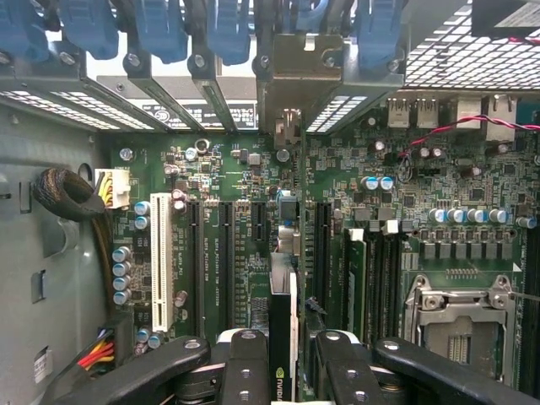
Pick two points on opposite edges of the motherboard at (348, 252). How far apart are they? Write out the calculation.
Real size ≈ 27.1 cm
Opposite edges: (114, 266), (526, 243)
Apparent size = √((526 - 114)² + (266 - 243)²) = 413 px
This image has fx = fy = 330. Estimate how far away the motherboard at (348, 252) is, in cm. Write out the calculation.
Distance = focal length · real size / apparent size = 330 · 27.1 / 413 = 21.7 cm
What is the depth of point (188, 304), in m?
0.217
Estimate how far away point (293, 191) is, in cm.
21.5
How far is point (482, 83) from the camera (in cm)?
16.8
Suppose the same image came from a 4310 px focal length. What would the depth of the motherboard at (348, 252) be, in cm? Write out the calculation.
Distance = focal length · real size / apparent size = 4310 · 27.1 / 413 = 282.8 cm
